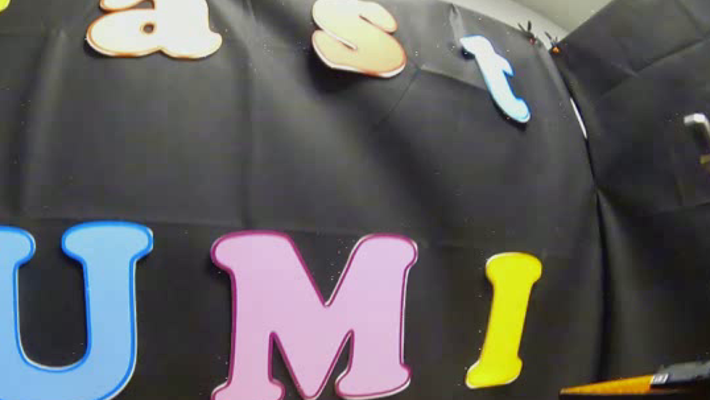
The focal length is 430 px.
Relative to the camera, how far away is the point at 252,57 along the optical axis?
2.341 feet

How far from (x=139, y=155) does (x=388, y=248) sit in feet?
1.394

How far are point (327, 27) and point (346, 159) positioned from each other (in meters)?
0.343

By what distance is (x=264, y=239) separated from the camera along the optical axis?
0.609 meters

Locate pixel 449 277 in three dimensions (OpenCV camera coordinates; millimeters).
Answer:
(178, 149, 763)

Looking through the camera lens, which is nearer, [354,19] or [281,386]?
[281,386]

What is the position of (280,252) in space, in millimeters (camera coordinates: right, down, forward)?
(-109, 88, 615)

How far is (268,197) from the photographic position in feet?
2.087

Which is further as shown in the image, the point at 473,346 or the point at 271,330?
the point at 473,346

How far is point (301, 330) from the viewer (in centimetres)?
60.2

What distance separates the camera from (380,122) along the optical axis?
2.571 feet

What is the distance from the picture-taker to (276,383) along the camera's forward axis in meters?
0.568

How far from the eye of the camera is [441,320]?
2.432ft

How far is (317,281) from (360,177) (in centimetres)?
21.4

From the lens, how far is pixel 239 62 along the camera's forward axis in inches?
27.44

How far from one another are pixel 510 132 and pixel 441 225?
36.1 cm

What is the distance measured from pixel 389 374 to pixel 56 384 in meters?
0.529

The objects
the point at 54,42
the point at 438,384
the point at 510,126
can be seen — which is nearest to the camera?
the point at 54,42

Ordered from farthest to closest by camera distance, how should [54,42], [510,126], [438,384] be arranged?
[510,126], [438,384], [54,42]

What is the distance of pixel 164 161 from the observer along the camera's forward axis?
1.890ft

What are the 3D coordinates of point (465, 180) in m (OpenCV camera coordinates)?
(0.222, -0.052, 0.832)

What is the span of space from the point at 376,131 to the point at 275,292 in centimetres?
37.7

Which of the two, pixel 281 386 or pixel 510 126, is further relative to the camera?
pixel 510 126
